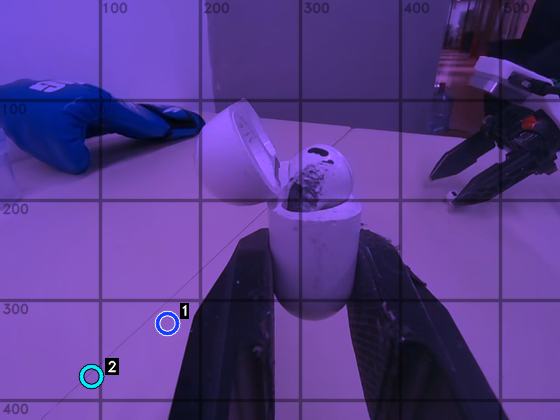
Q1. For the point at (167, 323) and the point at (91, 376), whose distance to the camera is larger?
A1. The point at (167, 323)

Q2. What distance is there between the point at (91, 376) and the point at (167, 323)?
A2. Around 2.0 inches

